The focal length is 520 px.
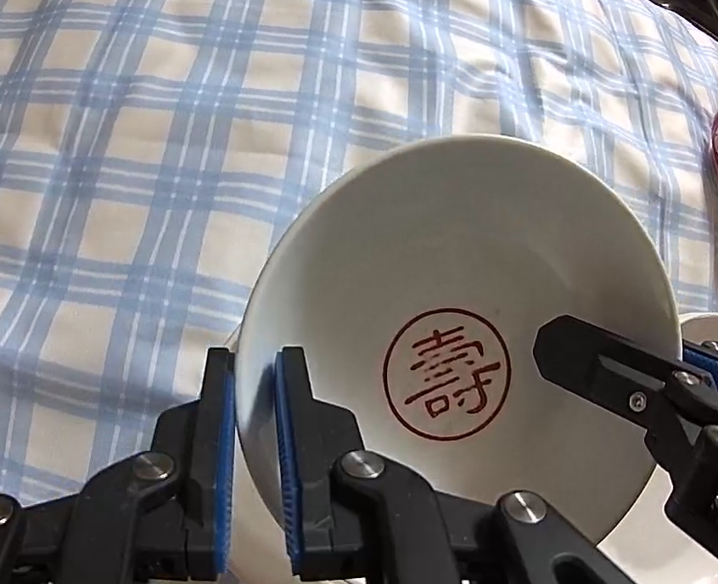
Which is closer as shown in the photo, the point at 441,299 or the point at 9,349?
the point at 441,299

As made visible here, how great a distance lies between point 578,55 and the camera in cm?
31.5

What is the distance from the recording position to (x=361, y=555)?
7.0 centimetres

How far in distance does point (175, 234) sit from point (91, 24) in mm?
143

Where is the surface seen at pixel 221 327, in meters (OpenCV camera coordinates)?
(-0.057, 0.015, 0.213)

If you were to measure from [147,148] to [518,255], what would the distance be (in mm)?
174

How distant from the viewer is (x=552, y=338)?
0.466ft

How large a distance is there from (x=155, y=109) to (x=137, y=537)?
220 mm

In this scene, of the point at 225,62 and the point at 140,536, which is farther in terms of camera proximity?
the point at 225,62

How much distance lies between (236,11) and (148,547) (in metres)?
0.28

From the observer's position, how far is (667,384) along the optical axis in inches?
4.26

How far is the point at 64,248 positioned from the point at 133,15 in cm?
14.3

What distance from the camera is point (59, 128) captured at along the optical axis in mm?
222

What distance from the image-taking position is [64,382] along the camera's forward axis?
0.629 ft

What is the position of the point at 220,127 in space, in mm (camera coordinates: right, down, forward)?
(-65, -78, 234)

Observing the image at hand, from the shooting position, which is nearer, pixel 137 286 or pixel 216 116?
pixel 137 286

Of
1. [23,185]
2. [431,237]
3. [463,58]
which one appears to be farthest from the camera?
[463,58]

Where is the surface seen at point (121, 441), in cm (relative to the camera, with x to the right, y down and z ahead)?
(-9.5, 6.5, 19.6)

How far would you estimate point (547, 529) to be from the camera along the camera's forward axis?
68 millimetres

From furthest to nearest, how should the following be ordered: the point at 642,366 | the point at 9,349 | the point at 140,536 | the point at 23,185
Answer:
the point at 23,185
the point at 9,349
the point at 642,366
the point at 140,536

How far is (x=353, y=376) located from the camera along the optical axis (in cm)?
15.1

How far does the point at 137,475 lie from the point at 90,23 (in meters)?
0.27

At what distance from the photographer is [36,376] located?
0.19 metres
